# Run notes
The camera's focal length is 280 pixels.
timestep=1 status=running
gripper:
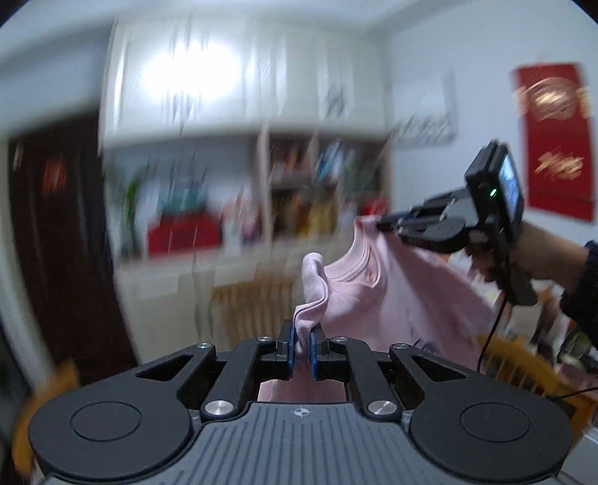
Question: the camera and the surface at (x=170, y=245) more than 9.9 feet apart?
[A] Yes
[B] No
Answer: B

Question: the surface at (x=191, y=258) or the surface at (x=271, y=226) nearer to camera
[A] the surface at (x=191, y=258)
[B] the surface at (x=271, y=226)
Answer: A

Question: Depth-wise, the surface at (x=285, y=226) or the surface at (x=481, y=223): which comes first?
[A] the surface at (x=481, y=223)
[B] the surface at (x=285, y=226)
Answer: A

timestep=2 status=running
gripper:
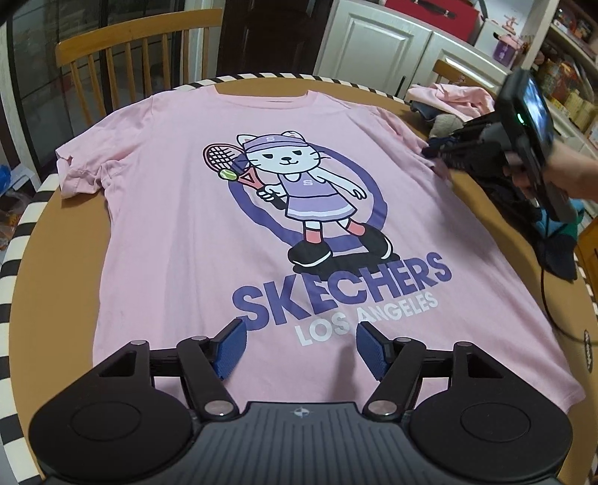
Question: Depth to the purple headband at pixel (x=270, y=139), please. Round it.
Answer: 1 foot

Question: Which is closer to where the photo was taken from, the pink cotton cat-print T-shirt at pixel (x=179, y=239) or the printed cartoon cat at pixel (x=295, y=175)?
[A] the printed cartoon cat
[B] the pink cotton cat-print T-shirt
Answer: B

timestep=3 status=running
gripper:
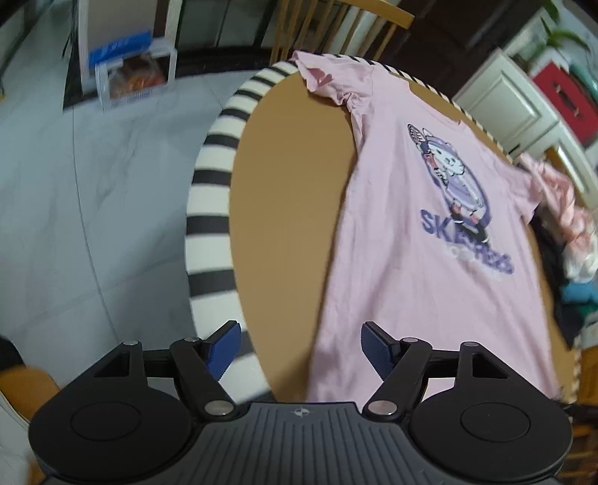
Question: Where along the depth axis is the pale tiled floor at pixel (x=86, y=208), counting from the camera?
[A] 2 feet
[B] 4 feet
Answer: A

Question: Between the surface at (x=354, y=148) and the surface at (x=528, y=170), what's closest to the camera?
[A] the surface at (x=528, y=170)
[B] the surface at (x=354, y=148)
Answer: B

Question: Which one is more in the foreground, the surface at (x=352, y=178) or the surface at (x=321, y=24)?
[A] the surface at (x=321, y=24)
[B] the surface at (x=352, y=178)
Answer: B

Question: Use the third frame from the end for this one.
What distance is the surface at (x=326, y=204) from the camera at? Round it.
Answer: 6 feet

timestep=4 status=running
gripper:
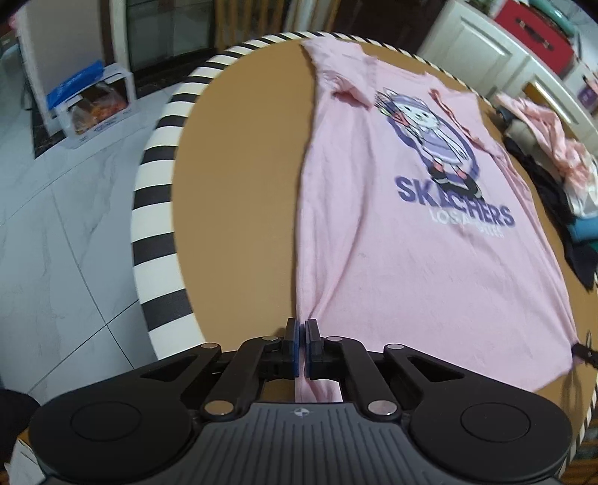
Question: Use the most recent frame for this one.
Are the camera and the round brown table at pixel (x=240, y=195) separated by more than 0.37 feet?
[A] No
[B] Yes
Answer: B

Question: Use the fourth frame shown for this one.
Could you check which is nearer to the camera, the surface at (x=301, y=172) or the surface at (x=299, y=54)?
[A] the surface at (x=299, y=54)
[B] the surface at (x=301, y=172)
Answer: B

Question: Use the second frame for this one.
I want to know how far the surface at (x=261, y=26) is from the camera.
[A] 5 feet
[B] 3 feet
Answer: A

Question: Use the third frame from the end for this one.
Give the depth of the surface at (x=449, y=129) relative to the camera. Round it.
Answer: 1 foot

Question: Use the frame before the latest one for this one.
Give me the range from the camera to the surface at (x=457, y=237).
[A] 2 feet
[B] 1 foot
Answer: B

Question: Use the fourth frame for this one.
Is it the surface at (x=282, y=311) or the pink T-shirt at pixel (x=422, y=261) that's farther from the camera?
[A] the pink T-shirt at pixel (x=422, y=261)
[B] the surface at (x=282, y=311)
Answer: A

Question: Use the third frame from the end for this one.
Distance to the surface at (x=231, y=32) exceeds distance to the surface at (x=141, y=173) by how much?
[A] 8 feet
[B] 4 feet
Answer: B

